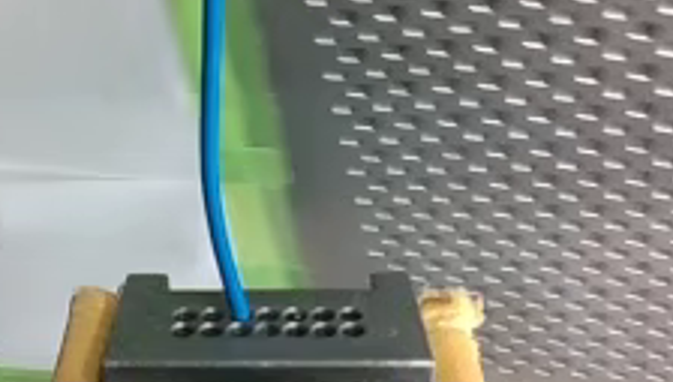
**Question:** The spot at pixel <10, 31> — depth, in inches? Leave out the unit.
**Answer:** 17.9

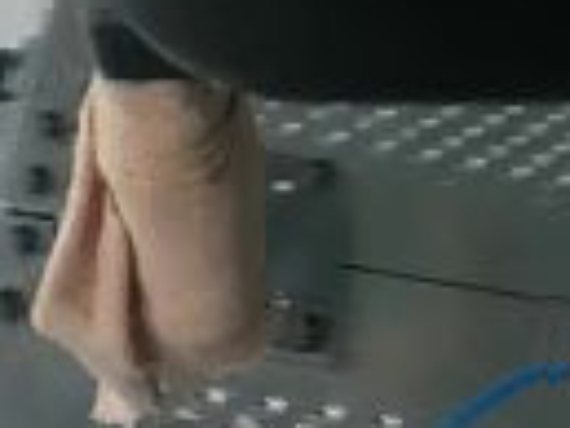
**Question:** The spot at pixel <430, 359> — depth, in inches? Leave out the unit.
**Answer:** 18.7

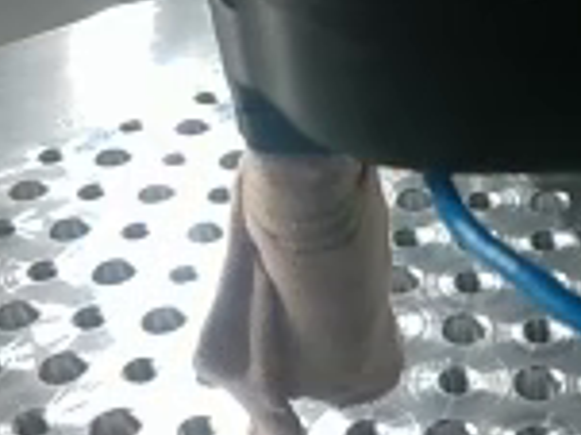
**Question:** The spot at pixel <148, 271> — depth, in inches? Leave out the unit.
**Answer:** 9.5

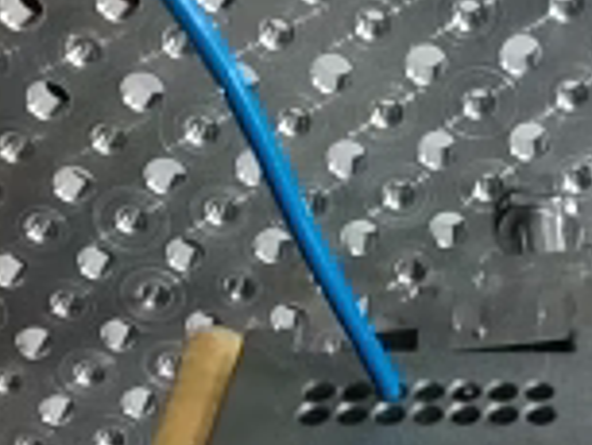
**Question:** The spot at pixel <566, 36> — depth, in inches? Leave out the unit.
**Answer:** 9.2

